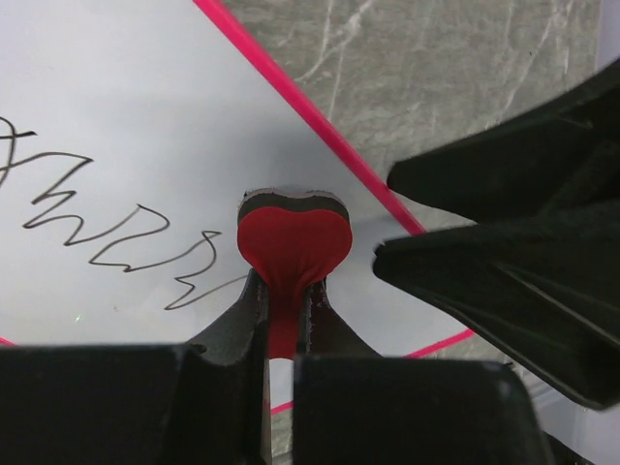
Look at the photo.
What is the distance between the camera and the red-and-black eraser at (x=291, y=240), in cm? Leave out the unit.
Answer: 12.1
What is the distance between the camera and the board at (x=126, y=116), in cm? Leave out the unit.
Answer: 14.8
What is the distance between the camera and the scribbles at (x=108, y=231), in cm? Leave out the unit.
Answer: 18.5
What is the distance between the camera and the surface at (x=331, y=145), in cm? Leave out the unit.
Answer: 15.1
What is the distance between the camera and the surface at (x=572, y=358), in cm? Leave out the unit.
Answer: 11.8
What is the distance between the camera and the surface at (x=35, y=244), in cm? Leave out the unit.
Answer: 19.2
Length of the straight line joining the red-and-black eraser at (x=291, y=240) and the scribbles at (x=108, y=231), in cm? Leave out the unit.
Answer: 11.3
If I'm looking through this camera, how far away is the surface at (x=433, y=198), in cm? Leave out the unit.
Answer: 16.2
